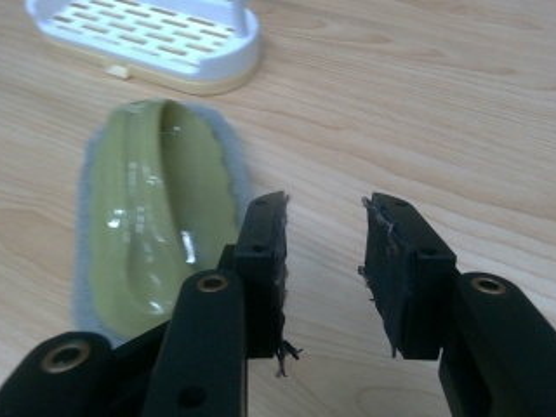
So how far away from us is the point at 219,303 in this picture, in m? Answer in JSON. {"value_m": 0.068}
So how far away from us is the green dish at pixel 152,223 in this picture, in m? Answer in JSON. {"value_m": 0.143}
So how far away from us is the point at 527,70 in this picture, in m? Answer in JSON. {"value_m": 0.244}
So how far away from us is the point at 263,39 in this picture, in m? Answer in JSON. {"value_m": 0.270}
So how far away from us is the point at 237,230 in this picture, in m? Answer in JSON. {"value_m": 0.161}
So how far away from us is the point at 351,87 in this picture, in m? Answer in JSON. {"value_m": 0.240}
